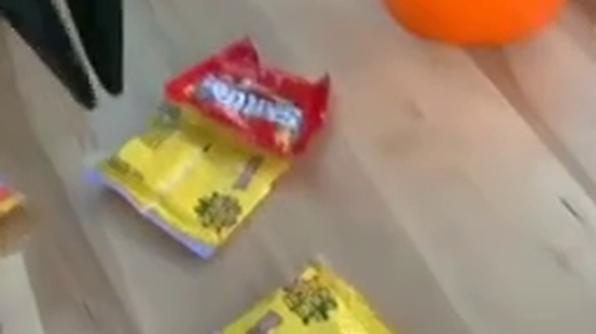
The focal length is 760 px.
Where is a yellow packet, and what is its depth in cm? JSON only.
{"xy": [197, 181], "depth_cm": 38.7}
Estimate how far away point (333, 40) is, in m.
0.444
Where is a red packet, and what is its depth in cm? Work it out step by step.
Pixel: (262, 101)
Endpoints: (194, 66), (321, 126)
Size in the image = sqrt((321 - 194)^2 + (126 - 66)^2) = 140 px
Physical size ≈ 7.7 cm
Distance = focal length * physical size / size in the image = 760 * 7.7 / 140 = 41.8 cm
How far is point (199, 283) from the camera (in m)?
0.362
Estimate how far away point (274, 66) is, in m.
0.438
